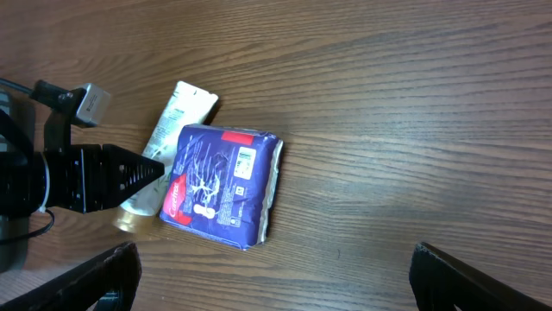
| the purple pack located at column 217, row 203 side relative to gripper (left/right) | left |
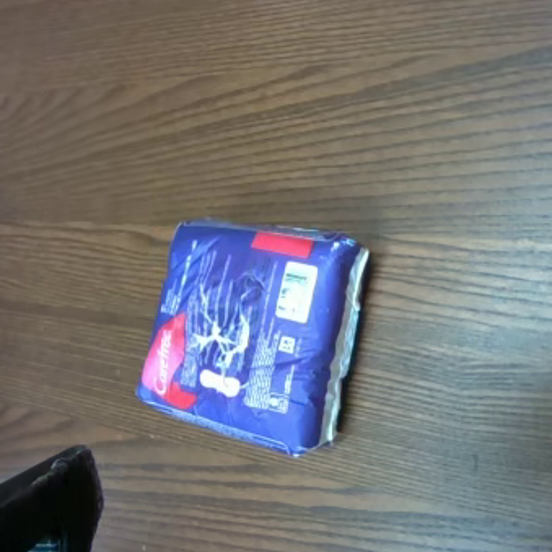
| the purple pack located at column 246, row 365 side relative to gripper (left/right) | left |
